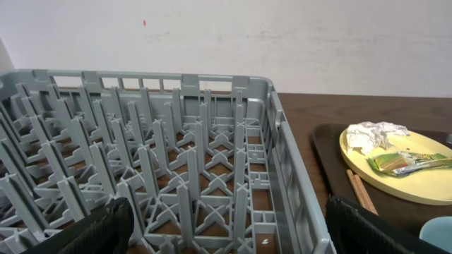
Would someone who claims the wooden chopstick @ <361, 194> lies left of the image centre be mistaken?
yes
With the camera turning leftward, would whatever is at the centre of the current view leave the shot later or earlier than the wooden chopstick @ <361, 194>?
later
